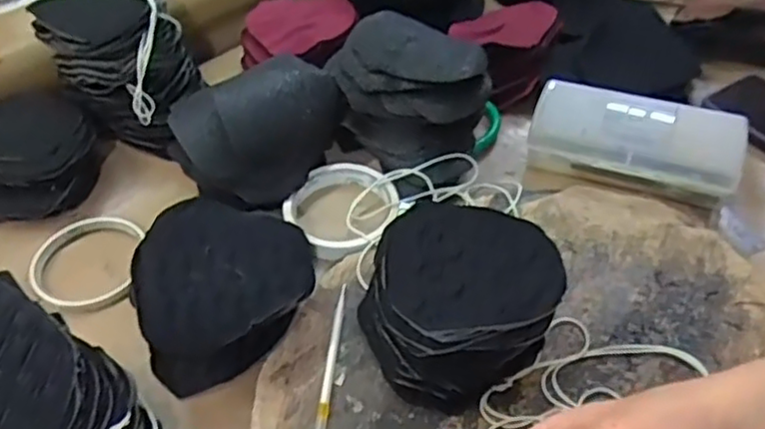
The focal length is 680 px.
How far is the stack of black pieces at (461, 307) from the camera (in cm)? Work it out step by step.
Edges: (455, 204), (455, 413)
Real size ≈ 13.4 cm
Size in the image = 413 - 204 = 209 px
Distance from the camera = focal length · real size / size in the image = 680 · 13.4 / 209 = 43.6 cm
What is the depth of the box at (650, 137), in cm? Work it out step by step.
Edges: (528, 130), (742, 170)
Real size ≈ 18.0 cm
Size in the image = √((742 - 528)² + (170 - 130)²) = 218 px
Distance from the camera = focal length · real size / size in the image = 680 · 18.0 / 218 = 56.1 cm
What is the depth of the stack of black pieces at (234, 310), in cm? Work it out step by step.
Edges: (198, 197), (198, 394)
Real size ≈ 13.0 cm
Size in the image = 394 - 197 = 197 px
Distance from the camera = focal length · real size / size in the image = 680 · 13.0 / 197 = 44.9 cm
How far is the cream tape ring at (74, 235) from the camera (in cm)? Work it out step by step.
Edges: (28, 279), (131, 279)
Real size ≈ 7.7 cm
Size in the image = 131 - 28 = 103 px
Distance from the camera = focal length · real size / size in the image = 680 · 7.7 / 103 = 50.8 cm
